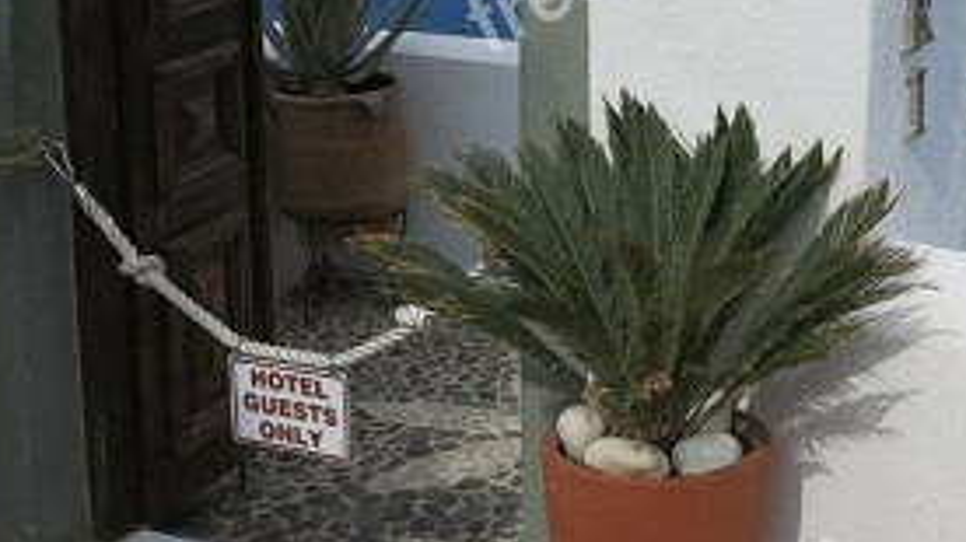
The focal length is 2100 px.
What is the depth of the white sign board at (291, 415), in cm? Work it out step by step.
Opposite edges: (230, 400), (353, 419)
True span ~ 30.8 cm
Apparent span = sqrt((353 - 230)**2 + (419 - 400)**2) = 124 px
Depth = focal length * true span / apparent span = 2100 * 30.8 / 124 = 521.6 cm
